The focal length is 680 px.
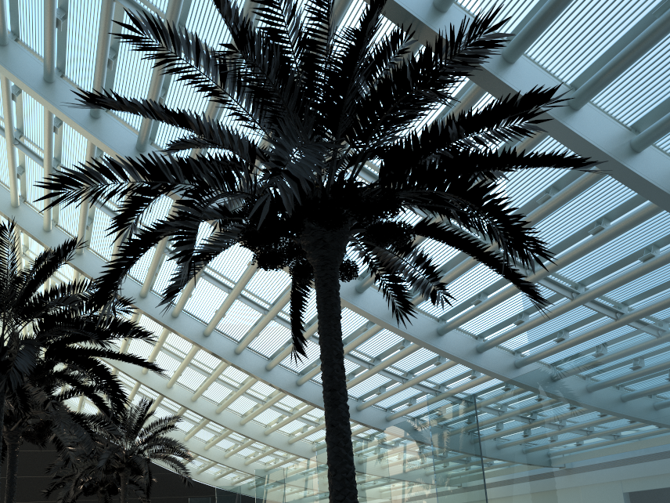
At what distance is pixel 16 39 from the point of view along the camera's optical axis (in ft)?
42.4

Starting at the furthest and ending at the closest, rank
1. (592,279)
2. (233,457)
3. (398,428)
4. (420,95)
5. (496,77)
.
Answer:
(233,457) → (592,279) → (496,77) → (398,428) → (420,95)

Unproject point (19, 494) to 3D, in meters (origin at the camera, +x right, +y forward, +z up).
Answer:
(-15.01, 31.05, -11.46)

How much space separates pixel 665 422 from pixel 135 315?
16.8 m

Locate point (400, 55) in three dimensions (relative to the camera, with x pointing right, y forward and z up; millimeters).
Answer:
(788, 8740, 2324)

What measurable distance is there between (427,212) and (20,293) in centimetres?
648

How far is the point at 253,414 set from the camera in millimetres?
22228

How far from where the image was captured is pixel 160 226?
6.85 meters

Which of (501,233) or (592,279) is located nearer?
(501,233)

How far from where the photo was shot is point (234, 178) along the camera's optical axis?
6.19 m

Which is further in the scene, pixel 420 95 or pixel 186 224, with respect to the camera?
pixel 420 95

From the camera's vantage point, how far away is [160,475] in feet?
111

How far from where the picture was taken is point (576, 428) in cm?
498

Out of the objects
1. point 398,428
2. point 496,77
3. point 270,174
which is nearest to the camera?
point 270,174

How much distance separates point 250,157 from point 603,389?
3879 mm

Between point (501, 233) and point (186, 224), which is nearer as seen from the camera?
point (186, 224)

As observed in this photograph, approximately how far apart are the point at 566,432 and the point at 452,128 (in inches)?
125

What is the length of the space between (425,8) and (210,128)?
117 inches

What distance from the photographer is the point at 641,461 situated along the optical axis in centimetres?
439

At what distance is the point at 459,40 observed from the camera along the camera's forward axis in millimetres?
5982

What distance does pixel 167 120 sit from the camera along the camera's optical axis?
6.59 m

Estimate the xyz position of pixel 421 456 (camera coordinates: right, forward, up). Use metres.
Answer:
(0.92, 6.98, -2.15)

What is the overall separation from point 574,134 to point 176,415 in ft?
69.8
